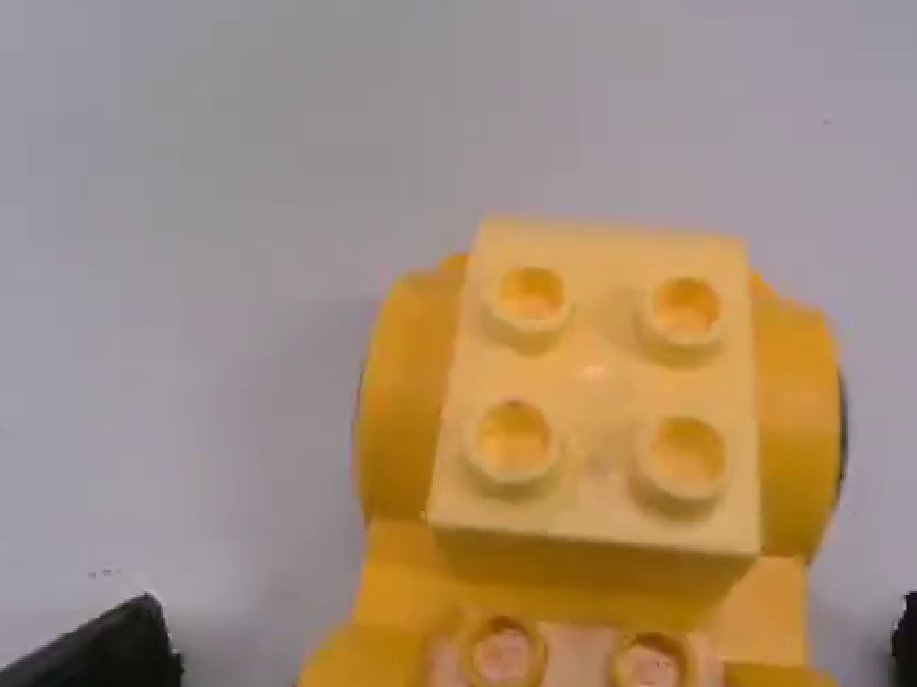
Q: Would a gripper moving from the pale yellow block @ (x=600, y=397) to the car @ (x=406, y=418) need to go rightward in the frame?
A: No
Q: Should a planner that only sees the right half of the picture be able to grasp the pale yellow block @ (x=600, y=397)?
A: Yes
